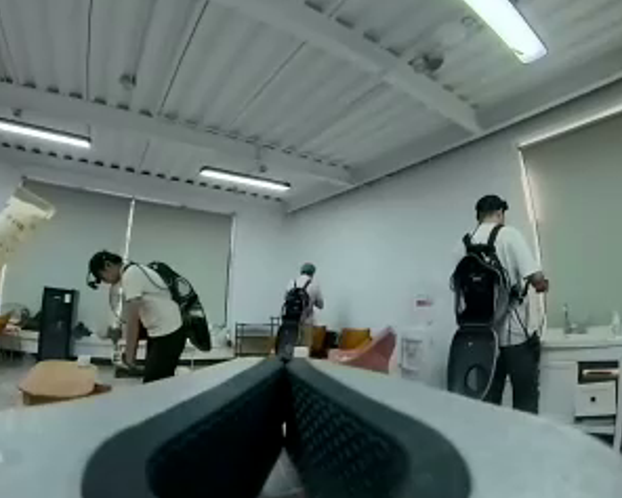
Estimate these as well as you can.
Work out how far the spot at pixel (499, 372) is from the spot at pixel (503, 179).
[A] 481cm
[B] 308cm
[C] 751cm
[D] 197cm
[D] 197cm
Which sits in front relative to the camera, the spot at pixel (372, 343) or the spot at pixel (372, 26)?
[A] the spot at pixel (372, 343)
[B] the spot at pixel (372, 26)
[B] the spot at pixel (372, 26)
what depth is the spot at pixel (499, 372) at
[A] 401cm
[B] 270cm
[C] 181cm
[D] 122cm
[C] 181cm
Are the camera and the spot at pixel (406, 34) less than 90cm apart?
[A] Yes
[B] No
[B] No
Camera-to-spot at pixel (551, 167) range?
[A] 258cm
[B] 154cm
[A] 258cm
Does the camera see the spot at pixel (503, 179) at a greater distance than the spot at pixel (385, 196)?
[A] Yes
[B] No
[B] No
How much distance lies between the spot at pixel (406, 34) and the spot at pixel (372, 343), point to point?
[A] 93cm
[B] 153cm
[C] 250cm
[C] 250cm
